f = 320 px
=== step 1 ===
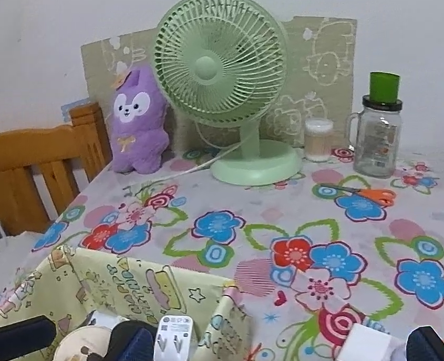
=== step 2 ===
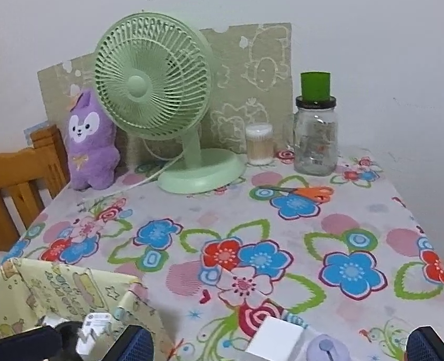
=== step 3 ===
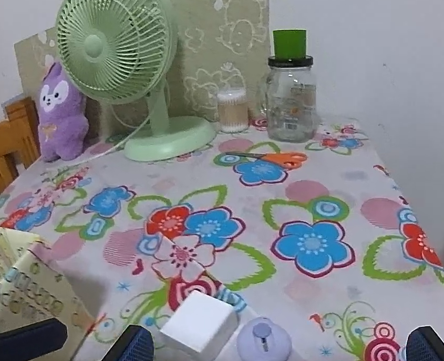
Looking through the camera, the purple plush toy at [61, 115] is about 60.3 centimetres away.
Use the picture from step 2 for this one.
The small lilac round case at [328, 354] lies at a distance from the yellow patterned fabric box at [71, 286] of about 25.5 centimetres.
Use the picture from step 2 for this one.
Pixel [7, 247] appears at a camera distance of 89.4 centimetres.
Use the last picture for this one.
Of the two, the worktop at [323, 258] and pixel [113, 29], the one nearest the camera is the worktop at [323, 258].
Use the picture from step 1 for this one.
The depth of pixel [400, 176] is 53.3 centimetres.
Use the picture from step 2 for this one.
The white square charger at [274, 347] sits 25.1 centimetres from the camera.
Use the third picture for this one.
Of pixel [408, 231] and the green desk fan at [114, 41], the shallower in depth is pixel [408, 231].
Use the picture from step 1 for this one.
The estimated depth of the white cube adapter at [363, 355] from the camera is 22.3 centimetres.
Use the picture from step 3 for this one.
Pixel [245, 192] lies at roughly 40.5 centimetres from the camera.
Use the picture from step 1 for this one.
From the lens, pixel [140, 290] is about 27.1 centimetres away.
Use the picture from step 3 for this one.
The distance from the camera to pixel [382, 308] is 22.1 centimetres.
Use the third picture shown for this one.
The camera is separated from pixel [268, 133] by 55.1 centimetres.
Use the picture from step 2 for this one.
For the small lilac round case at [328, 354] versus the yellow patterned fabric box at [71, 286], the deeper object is the yellow patterned fabric box.
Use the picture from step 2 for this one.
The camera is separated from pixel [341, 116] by 66.9 centimetres.
